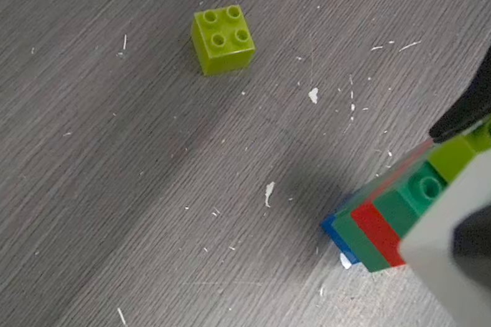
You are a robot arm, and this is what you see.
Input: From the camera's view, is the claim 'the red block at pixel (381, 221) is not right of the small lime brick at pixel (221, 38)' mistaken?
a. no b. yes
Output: b. yes
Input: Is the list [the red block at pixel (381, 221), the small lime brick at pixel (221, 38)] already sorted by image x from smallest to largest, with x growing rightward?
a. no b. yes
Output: a. no
